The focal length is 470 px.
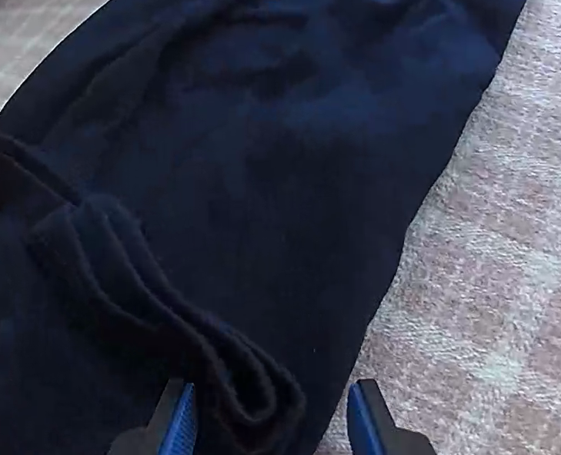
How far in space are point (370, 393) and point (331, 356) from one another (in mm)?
30

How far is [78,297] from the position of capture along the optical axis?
145mm

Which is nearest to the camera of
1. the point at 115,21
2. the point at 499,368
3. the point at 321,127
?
the point at 499,368

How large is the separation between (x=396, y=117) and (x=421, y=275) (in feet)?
0.18

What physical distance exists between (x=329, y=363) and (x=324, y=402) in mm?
11

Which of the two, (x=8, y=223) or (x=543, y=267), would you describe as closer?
(x=543, y=267)

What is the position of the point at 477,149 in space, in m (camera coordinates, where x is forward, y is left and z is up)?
(0.155, -0.069, 0.028)

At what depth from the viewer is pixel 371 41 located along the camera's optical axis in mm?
185

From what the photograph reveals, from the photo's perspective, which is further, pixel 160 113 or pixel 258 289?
pixel 160 113

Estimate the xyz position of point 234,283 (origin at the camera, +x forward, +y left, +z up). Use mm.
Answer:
(142, 14, -17)

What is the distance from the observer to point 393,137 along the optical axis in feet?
0.51

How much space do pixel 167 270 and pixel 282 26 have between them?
0.12 metres

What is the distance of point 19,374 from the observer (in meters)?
0.14

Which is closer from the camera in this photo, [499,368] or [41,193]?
[499,368]

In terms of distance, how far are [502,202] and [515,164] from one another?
0.02 metres

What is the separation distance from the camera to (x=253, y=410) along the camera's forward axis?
11.8 cm

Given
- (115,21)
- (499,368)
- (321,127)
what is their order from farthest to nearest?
(115,21)
(321,127)
(499,368)

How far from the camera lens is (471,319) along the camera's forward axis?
0.13 m

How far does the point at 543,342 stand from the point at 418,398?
0.04 meters

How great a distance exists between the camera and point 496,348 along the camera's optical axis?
4.74 inches

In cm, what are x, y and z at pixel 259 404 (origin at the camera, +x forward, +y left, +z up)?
(11.8, 0.5, -4.6)

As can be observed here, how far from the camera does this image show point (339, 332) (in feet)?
0.43

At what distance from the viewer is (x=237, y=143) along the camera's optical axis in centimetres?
16.8
